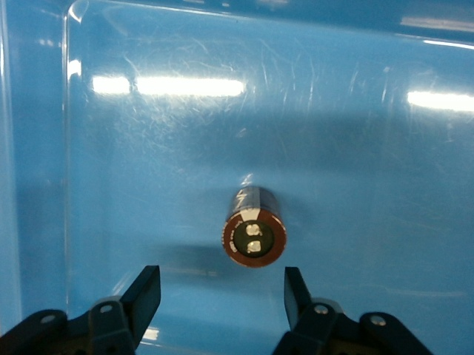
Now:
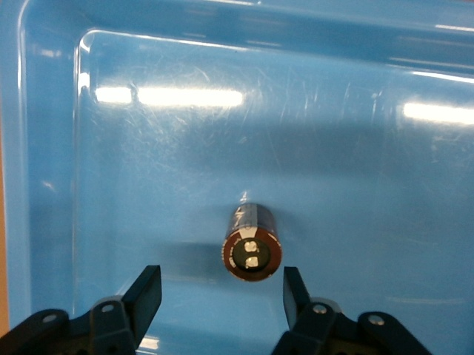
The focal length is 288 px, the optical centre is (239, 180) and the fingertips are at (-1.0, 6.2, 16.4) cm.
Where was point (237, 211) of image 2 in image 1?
[238, 194]
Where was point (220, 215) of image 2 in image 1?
[220, 199]
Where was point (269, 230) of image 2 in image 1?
[273, 212]
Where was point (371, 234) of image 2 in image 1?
[377, 220]
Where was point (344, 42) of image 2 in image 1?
[355, 7]
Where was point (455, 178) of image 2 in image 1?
[471, 158]
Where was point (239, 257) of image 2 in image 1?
[240, 241]
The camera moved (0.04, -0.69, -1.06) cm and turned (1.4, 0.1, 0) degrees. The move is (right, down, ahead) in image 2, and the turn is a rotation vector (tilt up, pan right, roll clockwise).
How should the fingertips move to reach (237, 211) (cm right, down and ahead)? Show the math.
In image 1: (238, 194)
Lens distortion: small
Corrected for the turn = (238, 194) rotated by (-1.4, -0.1, 0) degrees = (237, 201)
Shift in y = 201 - 211 = -10 px
Pixels from centre = 201 - 180 = 21 px
Depth = (focal length * move down - pixels from centre * move ahead) / shift = (288 * (-0.69) - 21 * (-1.06)) / (-10) = (-198.72 - (-22.26)) / (-10) = -176.46 / (-10) = 17.6 cm
Right of the camera = (x - centre x) * depth / focal length = (237 - 239) * 17.6 / 288 = -0.1 cm
Down from the camera = (y - centre y) * depth / focal length = (211 - 180) * 17.6 / 288 = 1.9 cm
From the fingertips = (right, down, depth) - fingertips = (-0.1, 1.9, 17.6) - (-1.0, 6.2, 16.4) = (0.9, -4.3, 1.2) cm
Between the fingers? no
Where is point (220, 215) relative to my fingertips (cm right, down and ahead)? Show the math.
In image 1: (220, 199)
Lens distortion: small
Corrected for the turn = (220, 199) rotated by (-1.4, -0.1, 0) degrees = (219, 206)
Shift in y = 206 - 215 = -9 px, too small to triangulate
Depth by eye ~ 18.5 cm
Right of the camera = (x - centre x) * depth / focal length = (220 - 239) * 18.5 / 288 = -1.2 cm
Down from the camera = (y - centre y) * depth / focal length = (215 - 180) * 18.5 / 288 = 2.2 cm
From the fingertips = (right, down, depth) - fingertips = (-1.2, 2.2, 18.5) - (-1.0, 6.2, 16.4) = (-0.2, -4.0, 2.1) cm
Between the fingers? no
